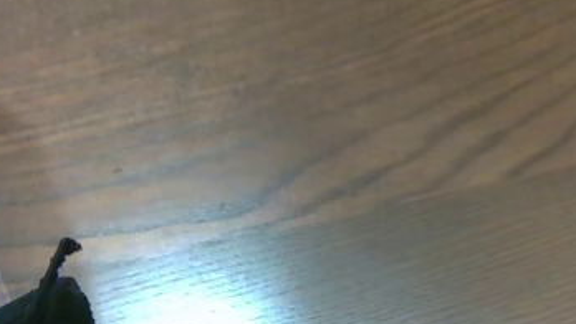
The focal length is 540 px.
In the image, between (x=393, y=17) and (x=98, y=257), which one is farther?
(x=98, y=257)

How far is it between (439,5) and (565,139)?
0.111 m

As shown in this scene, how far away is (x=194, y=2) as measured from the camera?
30.0 centimetres

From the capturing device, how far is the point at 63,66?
0.307 metres

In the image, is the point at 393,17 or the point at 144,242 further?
the point at 144,242

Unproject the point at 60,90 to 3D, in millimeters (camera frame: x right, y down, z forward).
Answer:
(-125, -41, 310)

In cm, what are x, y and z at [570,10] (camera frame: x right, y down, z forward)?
(16.6, -8.9, 29.4)

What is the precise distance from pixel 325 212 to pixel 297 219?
0.017 m

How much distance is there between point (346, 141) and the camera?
310 mm

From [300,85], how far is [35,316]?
9.24 inches

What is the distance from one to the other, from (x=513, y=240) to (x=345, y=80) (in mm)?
142

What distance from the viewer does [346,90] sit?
0.306 metres

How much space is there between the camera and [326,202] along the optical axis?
0.317m

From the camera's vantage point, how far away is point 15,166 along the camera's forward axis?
317 mm

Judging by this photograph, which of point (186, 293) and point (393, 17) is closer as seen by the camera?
point (393, 17)

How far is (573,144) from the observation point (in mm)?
308

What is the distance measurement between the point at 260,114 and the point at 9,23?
0.145 m

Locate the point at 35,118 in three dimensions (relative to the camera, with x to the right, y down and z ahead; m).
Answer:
(-0.139, -0.025, 0.313)

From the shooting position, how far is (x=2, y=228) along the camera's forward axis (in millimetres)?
324

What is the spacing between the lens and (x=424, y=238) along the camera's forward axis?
0.319m
